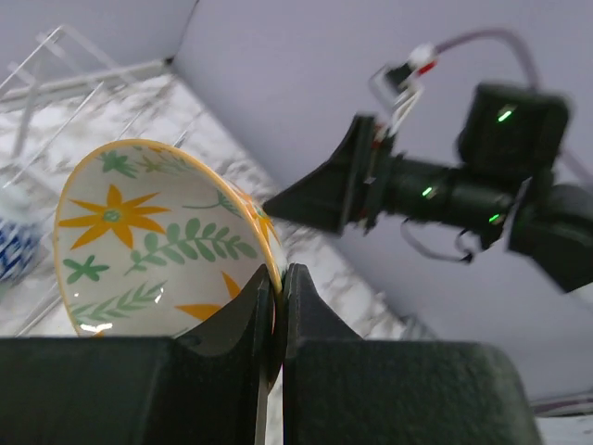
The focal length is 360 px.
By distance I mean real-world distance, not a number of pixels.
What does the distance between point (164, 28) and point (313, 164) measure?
0.375 m

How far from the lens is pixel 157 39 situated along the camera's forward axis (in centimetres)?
67.8

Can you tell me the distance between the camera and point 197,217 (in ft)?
0.592

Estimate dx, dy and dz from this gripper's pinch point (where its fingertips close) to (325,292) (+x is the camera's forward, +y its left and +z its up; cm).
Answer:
(53.1, -5.5, -10.3)

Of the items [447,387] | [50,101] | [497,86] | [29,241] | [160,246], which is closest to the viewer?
[447,387]

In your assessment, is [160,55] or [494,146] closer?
[494,146]

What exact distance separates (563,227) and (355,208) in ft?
0.501

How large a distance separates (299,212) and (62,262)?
0.613 feet

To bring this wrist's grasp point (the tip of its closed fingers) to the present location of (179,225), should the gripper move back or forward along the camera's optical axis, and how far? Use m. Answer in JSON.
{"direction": "forward", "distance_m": 0.035}

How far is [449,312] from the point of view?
73.8cm

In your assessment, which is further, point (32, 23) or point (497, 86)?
point (32, 23)

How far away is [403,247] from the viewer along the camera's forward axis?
2.339 ft

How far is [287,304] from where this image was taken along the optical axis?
9.9 centimetres

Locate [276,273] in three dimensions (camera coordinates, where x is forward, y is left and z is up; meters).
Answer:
(0.121, 0.008, -0.015)

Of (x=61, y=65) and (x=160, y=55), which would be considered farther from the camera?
(x=160, y=55)

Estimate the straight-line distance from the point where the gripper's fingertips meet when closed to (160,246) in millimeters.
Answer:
75

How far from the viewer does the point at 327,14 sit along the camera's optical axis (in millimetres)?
574

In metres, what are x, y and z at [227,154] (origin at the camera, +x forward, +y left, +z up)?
(0.697, 0.139, 0.140)

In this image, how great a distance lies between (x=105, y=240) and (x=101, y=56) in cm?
56.2

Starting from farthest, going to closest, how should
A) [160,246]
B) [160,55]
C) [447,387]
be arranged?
1. [160,55]
2. [160,246]
3. [447,387]

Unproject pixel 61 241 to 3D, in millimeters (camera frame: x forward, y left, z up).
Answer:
(169, 112, -7)

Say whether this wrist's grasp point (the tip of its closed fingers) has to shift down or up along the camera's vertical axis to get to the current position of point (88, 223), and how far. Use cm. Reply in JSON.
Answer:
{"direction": "up", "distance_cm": 2.0}

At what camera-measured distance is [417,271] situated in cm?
72.5

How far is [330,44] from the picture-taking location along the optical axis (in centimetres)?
59.5

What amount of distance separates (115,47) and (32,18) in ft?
0.505

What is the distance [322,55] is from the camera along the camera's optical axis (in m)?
0.611

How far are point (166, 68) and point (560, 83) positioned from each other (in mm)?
669
